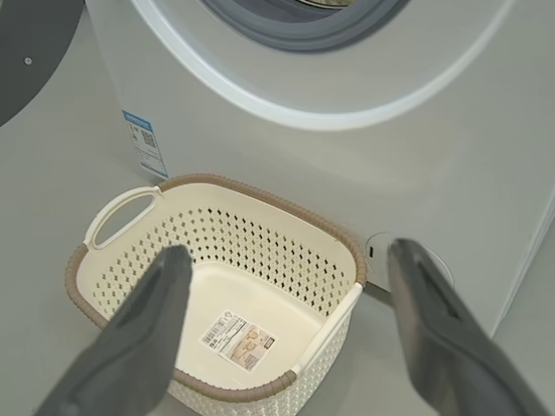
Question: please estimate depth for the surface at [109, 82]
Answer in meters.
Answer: 1.125 meters.

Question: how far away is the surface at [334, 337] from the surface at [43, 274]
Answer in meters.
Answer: 0.462 meters.

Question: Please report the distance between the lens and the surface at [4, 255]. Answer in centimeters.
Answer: 75.9 centimeters.

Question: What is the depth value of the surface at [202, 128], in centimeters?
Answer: 65.7 centimeters.

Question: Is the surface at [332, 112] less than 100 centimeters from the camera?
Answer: Yes.

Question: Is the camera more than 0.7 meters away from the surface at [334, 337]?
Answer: No.

